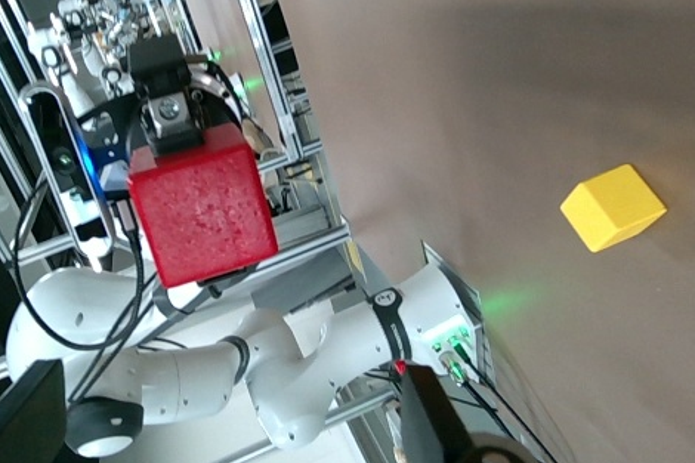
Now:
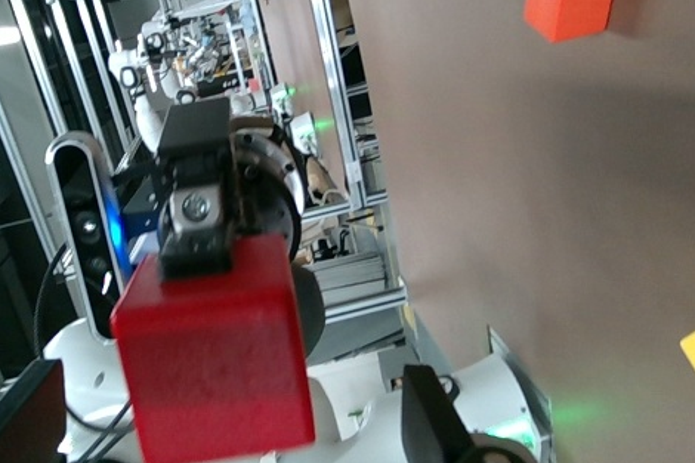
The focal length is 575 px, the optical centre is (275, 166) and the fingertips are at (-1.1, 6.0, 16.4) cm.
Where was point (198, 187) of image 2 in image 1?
[167, 95]
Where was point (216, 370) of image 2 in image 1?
[205, 207]
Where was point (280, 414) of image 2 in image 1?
[253, 234]
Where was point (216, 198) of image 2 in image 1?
[183, 102]
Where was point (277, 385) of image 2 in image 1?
[248, 213]
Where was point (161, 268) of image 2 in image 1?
[154, 148]
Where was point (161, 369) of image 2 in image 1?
[167, 211]
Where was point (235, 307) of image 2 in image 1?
[213, 160]
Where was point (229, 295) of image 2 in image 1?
[208, 154]
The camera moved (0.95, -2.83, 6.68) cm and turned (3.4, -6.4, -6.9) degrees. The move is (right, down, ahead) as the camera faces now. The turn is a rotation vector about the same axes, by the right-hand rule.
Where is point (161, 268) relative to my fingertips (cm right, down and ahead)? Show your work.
Same point in image 1: (154, 148)
Lens distortion: small
Without the rotation = (154, 148) rotated by (-3.4, 6.4, 6.9) degrees = (221, 172)
Shift in y = 172 - 268 = -96 px
Pixels from centre = 172 - 166 = 6 px
Depth = (focal length * move down - pixels from centre * move ahead) / shift = (575 * (-2.83) - 6 * 6.68) / (-96) = (-1627.25 - 40.08) / (-96) = -1667.33 / (-96) = 17.4 cm
Right of the camera = (x - centre x) * depth / focal length = (161 - 275) * 17.4 / 575 = -3.4 cm
Down from the camera = (y - centre y) * depth / focal length = (268 - 166) * 17.4 / 575 = 3.1 cm
Offset = (right, down, depth) - fingertips = (-3.4, 3.1, 17.4) - (-1.1, 6.0, 16.4) = (-2.3, -2.9, 1.0) cm
If I closed now, would that point be between the fingertips? no
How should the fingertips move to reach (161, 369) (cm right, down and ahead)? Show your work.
Same point in image 1: (167, 211)
Lens distortion: small
Without the rotation = (167, 211) rotated by (-3.4, 6.4, 6.9) degrees = (225, 235)
Shift in y = 235 - 369 = -134 px
Pixels from centre = 235 - 166 = 69 px
Depth = (focal length * move down - pixels from centre * move ahead) / shift = (575 * (-2.83) - 69 * 6.68) / (-134) = (-1627.25 - 460.92) / (-134) = -2088.17 / (-134) = 15.6 cm
Right of the camera = (x - centre x) * depth / focal length = (161 - 275) * 15.6 / 575 = -3.1 cm
Down from the camera = (y - centre y) * depth / focal length = (369 - 166) * 15.6 / 575 = 5.5 cm
Offset = (right, down, depth) - fingertips = (-3.1, 5.5, 15.6) - (-1.1, 6.0, 16.4) = (-2.0, -0.5, -0.8) cm
If I closed now, would that point be between the fingertips? maybe
